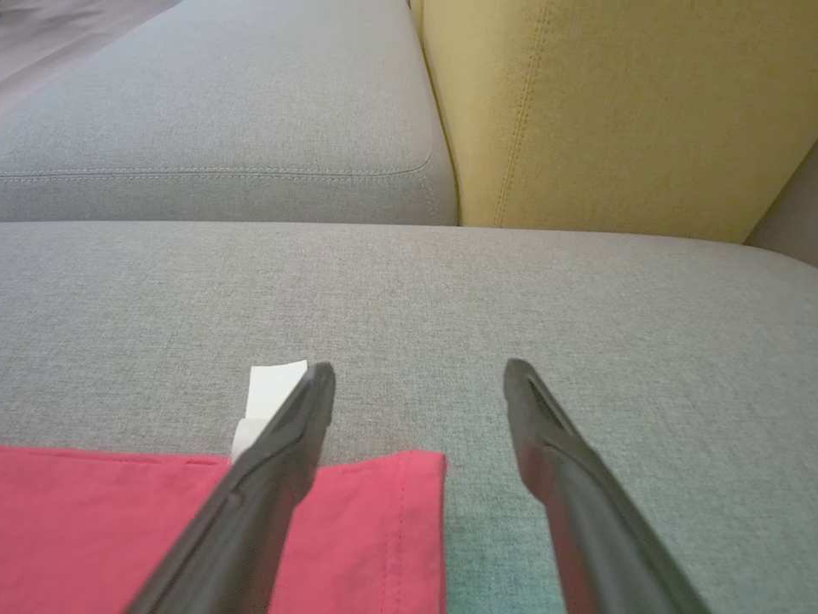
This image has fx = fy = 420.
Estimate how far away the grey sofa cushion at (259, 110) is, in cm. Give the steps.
Actual size ≈ 49.6 cm
Endpoints: (16, 109), (436, 112)
Size in the image = √((436 − 16)² + (112 − 109)²) = 420 px
Depth = focal length × actual size / size in the image = 420 × 49.6 / 420 = 49.6 cm
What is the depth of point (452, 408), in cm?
18.6
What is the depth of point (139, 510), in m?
0.14
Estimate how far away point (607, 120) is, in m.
0.34
